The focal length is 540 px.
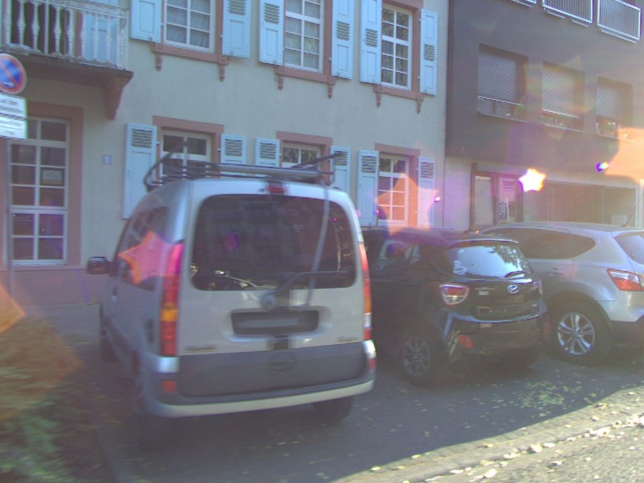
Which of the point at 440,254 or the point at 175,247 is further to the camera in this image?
the point at 440,254

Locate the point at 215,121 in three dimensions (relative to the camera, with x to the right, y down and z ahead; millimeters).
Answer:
(-2028, -2198, 10146)

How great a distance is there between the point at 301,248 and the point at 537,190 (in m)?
18.2

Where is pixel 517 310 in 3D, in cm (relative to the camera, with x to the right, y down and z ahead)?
(196, 67, 553)

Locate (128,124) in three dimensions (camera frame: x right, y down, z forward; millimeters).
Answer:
(-3380, -1954, 9261)

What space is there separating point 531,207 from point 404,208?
8.92 meters

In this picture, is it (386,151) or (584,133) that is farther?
(584,133)

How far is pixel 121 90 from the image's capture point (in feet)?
30.3

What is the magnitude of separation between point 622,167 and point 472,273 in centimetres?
1432

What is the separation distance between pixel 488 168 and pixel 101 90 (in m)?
9.64

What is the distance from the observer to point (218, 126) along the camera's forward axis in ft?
33.4

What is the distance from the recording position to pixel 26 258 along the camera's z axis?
882 centimetres

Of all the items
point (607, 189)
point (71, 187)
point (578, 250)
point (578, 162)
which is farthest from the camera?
point (607, 189)

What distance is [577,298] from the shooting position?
6396mm

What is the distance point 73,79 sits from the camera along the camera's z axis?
880 centimetres

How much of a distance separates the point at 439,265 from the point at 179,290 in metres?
2.69

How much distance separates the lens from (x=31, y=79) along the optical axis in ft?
28.0

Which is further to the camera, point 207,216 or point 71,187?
point 71,187

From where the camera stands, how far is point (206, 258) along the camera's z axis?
3284mm

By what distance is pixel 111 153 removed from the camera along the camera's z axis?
30.2 feet

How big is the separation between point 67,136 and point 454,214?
29.6 feet

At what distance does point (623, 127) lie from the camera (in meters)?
17.0

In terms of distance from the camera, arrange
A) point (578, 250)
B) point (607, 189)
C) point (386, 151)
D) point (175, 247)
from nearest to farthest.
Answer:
point (175, 247), point (578, 250), point (386, 151), point (607, 189)
